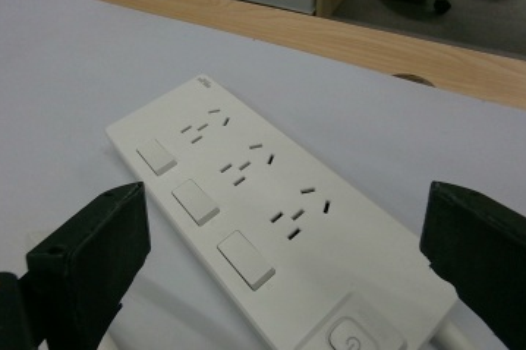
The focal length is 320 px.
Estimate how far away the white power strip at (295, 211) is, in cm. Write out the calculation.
Real span ~ 8.4 cm
Endpoints: (216, 275), (339, 177)
Span in the image = sqrt((339 - 216)**2 + (275 - 177)**2) = 157 px
Depth = focal length * real span / span in the image = 320 * 8.4 / 157 = 17.1 cm
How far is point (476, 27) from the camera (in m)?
1.346
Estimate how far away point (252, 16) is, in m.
0.373
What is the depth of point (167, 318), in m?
0.163
